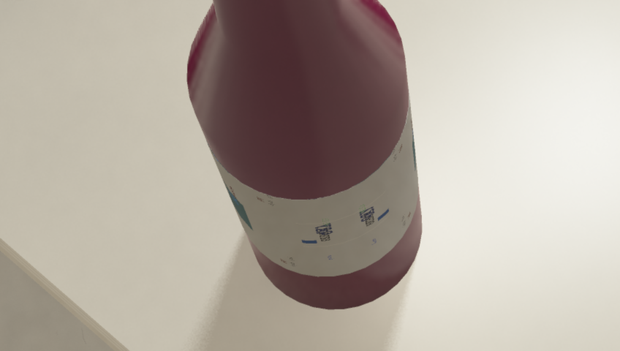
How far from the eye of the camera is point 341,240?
1.673 feet

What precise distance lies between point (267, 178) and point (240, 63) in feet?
0.152

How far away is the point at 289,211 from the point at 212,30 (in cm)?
7.3

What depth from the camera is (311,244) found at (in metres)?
0.511

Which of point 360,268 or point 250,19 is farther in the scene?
point 360,268

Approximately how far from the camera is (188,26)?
0.622 m

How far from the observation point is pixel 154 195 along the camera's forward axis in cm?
60.0

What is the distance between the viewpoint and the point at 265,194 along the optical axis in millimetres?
474

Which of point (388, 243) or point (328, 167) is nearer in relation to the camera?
point (328, 167)

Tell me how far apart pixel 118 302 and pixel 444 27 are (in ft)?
0.502

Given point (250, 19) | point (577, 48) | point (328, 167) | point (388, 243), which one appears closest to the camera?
point (250, 19)

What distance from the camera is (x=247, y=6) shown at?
39.2 centimetres

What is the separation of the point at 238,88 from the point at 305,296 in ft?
0.505

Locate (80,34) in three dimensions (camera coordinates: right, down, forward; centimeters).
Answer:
(-8.5, -5.2, 62.5)

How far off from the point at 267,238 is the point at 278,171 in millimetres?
71

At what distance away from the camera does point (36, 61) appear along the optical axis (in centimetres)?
62.3

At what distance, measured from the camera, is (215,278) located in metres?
0.588

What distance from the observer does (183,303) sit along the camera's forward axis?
586 millimetres

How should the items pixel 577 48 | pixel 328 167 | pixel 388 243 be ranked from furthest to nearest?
pixel 577 48 → pixel 388 243 → pixel 328 167

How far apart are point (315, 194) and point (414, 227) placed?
0.311ft

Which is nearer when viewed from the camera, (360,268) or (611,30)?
(360,268)

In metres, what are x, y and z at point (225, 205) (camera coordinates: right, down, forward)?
(-0.030, 0.011, 0.597)

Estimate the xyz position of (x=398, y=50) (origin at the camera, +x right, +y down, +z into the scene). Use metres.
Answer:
(0.024, -0.034, 0.455)
